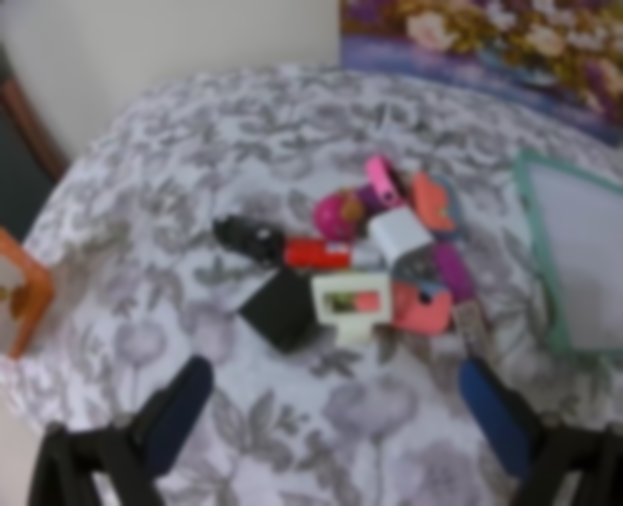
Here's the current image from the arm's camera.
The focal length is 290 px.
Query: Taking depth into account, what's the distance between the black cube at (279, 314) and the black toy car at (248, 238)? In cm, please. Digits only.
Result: 7.2
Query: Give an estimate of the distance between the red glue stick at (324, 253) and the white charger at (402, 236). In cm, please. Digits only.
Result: 6.2
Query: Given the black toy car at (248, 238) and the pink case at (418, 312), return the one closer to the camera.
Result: pink case
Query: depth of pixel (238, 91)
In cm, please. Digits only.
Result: 43.4
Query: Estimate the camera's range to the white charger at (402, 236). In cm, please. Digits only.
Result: 21.7
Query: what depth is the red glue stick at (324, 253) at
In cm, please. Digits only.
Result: 22.4
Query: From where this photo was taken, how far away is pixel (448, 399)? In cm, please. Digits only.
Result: 17.2
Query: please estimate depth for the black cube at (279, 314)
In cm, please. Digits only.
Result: 19.3
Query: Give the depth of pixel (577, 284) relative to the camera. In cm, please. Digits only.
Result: 19.5
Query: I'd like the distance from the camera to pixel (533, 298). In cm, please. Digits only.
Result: 20.0
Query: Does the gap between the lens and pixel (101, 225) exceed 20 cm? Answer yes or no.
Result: Yes.
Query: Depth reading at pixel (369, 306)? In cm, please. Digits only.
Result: 19.6
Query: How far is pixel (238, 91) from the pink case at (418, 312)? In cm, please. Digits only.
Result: 45.1
